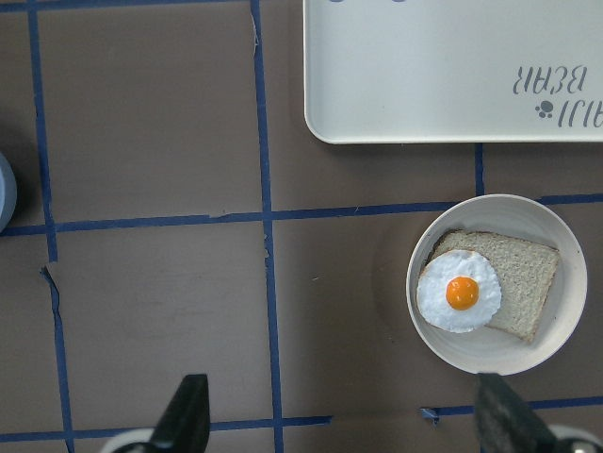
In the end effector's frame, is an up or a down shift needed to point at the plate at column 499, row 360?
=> down
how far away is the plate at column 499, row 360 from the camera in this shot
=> ~49.0 cm
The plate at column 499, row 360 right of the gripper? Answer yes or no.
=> yes
